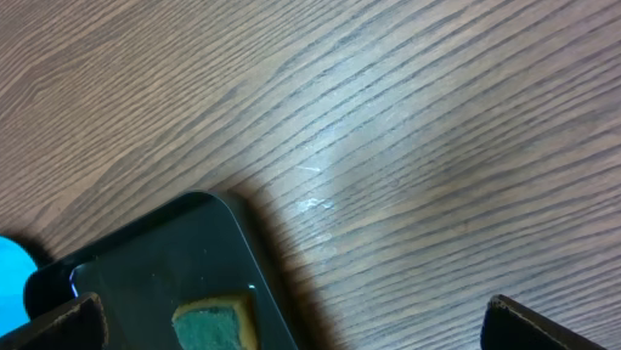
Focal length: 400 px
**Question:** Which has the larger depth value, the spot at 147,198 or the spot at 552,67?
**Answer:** spot at 147,198

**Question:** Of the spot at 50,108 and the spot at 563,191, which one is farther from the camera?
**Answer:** spot at 50,108

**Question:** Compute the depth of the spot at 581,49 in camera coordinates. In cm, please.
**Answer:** 22.3

